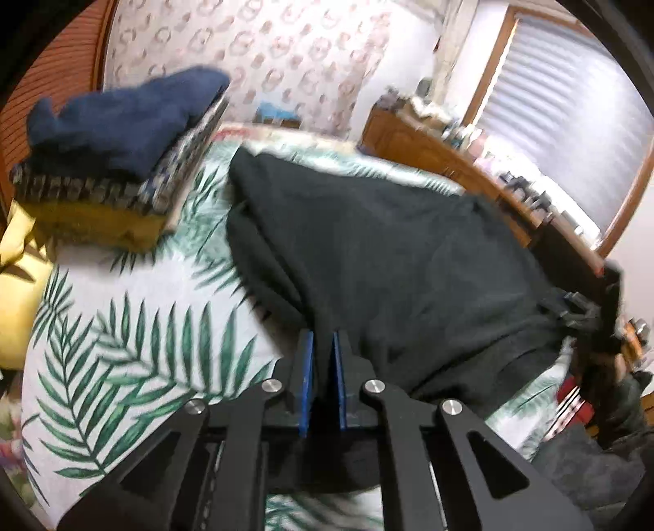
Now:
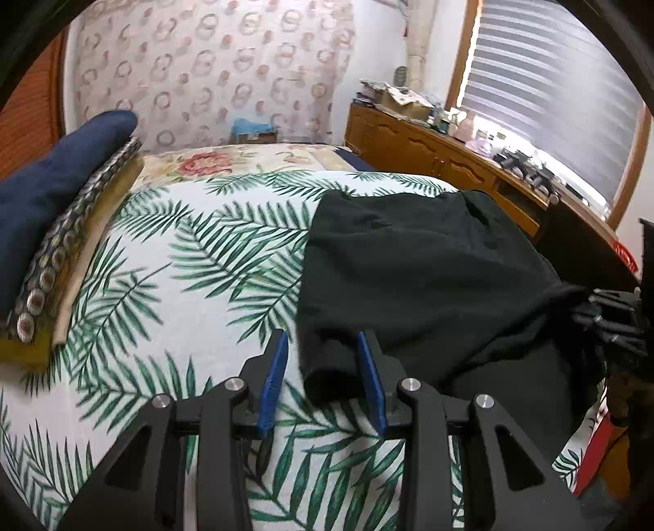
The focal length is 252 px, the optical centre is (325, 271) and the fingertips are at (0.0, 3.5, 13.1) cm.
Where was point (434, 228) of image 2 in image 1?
[440, 223]
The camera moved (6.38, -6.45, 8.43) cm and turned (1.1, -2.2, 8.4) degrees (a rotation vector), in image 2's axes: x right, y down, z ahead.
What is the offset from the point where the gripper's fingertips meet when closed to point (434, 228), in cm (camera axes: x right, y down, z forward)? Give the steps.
Same point in image 1: (440, 223)
Lens distortion: too large to triangulate
Depth ≈ 25.3 cm
Right of the camera ≈ 11.9 cm
Down from the camera ≈ -4.7 cm
From the fingertips = (right, down, depth) - fingertips = (11.9, -4.7, 25.3) - (0.0, 3.5, 13.1) = (11.9, -8.2, 12.2) cm
Between the fingers? no
